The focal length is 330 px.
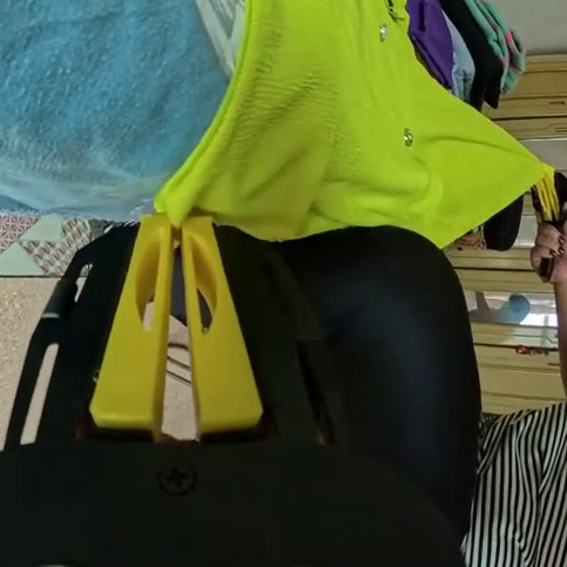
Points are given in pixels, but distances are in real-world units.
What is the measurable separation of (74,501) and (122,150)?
10.4 cm

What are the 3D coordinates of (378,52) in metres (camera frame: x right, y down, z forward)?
(0.127, -0.250, 0.317)

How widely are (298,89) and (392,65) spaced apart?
1.207ft

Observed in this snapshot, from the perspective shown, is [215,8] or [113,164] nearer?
[215,8]

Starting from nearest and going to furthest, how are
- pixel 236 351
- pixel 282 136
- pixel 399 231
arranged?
pixel 236 351
pixel 282 136
pixel 399 231

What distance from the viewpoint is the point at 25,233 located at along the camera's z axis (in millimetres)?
479

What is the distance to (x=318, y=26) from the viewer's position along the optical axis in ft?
0.403

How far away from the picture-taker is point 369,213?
0.302 m

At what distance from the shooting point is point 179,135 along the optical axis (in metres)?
0.105

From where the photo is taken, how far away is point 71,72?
5.9 cm

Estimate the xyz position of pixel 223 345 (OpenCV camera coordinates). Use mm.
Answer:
(-14, 15, 78)

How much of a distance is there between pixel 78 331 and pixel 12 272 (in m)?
0.601

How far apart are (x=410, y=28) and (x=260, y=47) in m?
0.797

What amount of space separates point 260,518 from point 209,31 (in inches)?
4.86

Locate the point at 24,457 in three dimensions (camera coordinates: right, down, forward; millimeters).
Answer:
(-43, 34, 43)

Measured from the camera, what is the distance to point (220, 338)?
7.9cm

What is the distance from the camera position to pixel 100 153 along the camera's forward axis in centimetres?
9.3

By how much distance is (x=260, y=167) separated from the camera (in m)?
0.144

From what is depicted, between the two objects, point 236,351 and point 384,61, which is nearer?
point 236,351

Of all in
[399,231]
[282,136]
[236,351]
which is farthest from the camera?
[399,231]

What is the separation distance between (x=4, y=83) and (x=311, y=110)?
0.410ft

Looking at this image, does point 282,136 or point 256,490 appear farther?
point 282,136

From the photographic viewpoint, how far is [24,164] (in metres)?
0.083
